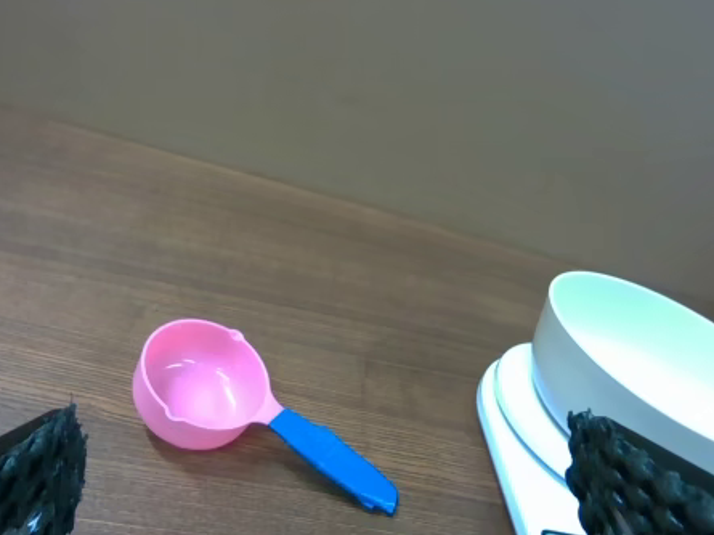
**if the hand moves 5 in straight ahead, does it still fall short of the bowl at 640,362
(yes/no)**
Yes

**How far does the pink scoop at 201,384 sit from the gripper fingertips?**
Something like 9.1 in.

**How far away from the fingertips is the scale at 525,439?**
About 10.5 in straight-line.

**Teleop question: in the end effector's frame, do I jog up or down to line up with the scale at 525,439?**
In the tool frame, the vertical direction toward the scale at 525,439 is down.

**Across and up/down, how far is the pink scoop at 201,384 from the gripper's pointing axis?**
Move 3.1 in to the left and 5.2 in down.

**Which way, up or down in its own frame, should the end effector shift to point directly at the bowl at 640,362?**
To aim directly at the bowl at 640,362, the end effector must shift, in its own frame, down.

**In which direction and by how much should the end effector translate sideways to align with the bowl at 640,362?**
Something like 9.2 in to the right.

